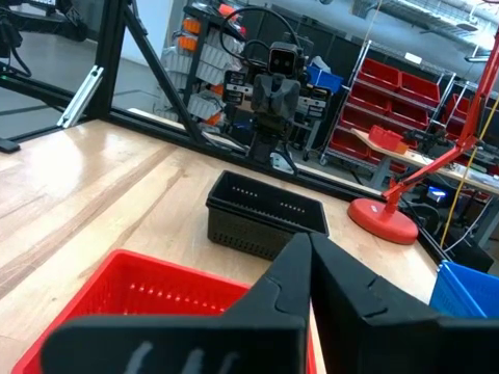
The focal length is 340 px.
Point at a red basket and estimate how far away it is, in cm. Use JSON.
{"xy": [420, 89], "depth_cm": 404.4}
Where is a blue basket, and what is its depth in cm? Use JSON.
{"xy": [494, 296], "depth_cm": 44.4}
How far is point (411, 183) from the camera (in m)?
0.684
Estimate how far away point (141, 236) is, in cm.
39.1
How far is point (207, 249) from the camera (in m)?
0.412
